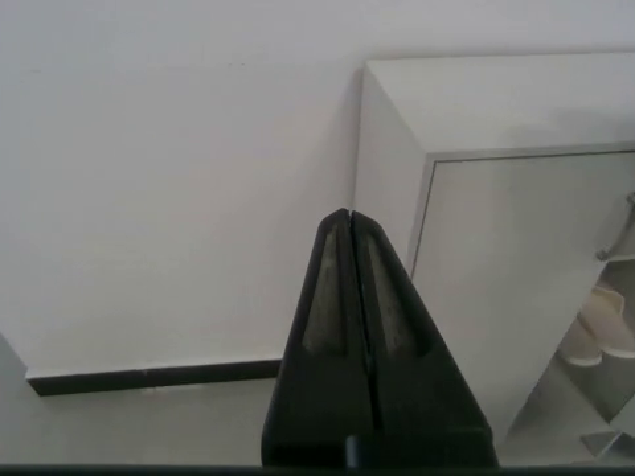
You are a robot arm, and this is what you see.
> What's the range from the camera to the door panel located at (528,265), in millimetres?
455 millimetres
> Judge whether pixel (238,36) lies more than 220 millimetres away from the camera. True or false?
true
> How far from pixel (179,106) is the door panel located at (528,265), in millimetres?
455 millimetres
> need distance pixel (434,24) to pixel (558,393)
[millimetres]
669 millimetres
